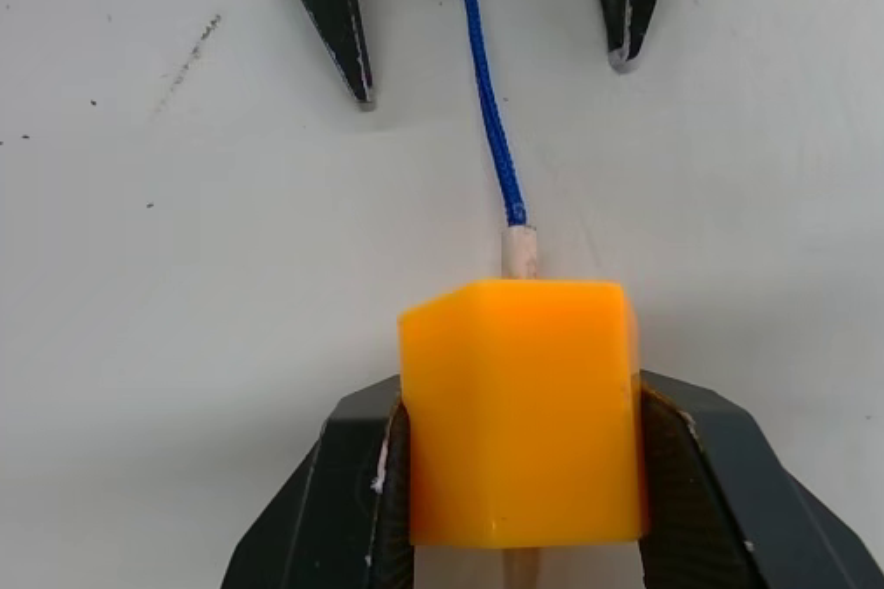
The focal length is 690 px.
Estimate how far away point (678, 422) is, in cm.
7.5
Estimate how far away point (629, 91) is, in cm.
11.4
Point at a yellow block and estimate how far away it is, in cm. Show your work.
Position in the image: (516, 366)
Endpoints: (516, 281), (524, 546)
Span in the image = sqrt((524 - 516)^2 + (546 - 281)^2) = 265 px
Actual span ≈ 2.9 cm
Depth = focal length * actual span / span in the image = 690 * 2.9 / 265 = 7.6 cm
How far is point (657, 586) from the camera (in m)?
0.08
